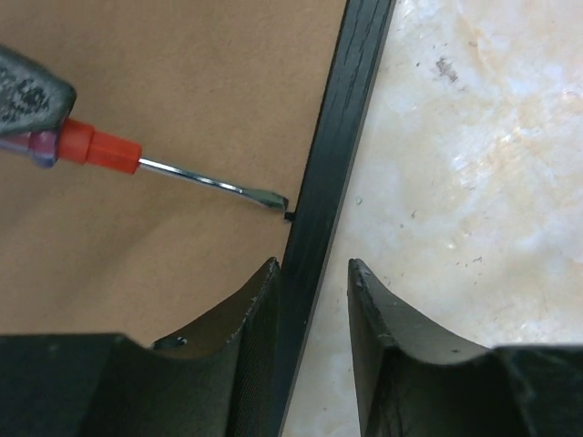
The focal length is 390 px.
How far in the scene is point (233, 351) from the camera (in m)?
0.068

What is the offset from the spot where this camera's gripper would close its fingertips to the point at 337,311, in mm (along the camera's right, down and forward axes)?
(11, 21, 20)

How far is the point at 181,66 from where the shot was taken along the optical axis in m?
0.170

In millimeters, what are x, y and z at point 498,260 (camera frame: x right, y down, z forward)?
(81, 17, 149)

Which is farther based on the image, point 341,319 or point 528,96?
point 341,319

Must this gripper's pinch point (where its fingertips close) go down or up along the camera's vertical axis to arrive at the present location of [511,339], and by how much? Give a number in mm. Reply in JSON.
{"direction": "down", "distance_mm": 28}

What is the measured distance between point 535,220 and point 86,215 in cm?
19.6

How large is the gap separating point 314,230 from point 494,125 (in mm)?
80

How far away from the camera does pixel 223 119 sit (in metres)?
0.167

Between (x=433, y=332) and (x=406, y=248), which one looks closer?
(x=433, y=332)

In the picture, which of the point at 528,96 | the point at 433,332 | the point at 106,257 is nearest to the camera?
the point at 433,332

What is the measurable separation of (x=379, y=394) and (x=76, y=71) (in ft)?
0.616

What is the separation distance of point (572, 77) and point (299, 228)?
0.380 ft

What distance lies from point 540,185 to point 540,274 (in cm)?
3.4

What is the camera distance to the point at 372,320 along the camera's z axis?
8.8 cm

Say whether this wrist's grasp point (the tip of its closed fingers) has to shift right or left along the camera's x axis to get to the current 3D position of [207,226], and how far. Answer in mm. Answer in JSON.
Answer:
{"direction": "left", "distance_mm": 46}

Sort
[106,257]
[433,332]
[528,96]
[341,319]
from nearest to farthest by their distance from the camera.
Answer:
[433,332]
[528,96]
[341,319]
[106,257]

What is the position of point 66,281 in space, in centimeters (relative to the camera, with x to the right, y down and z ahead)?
(-11.2, 3.2, 20.2)

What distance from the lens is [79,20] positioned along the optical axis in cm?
18.1

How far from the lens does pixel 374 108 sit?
15.7cm

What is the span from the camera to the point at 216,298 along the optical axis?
181 millimetres

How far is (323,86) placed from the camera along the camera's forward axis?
15.5 centimetres

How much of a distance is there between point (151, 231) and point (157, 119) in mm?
50

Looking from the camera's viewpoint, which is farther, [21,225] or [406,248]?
[21,225]

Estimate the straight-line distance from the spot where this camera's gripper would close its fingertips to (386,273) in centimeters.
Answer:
3.4

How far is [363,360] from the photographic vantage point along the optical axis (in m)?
0.094

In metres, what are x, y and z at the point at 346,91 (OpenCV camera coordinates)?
(0.021, -0.049, 0.150)
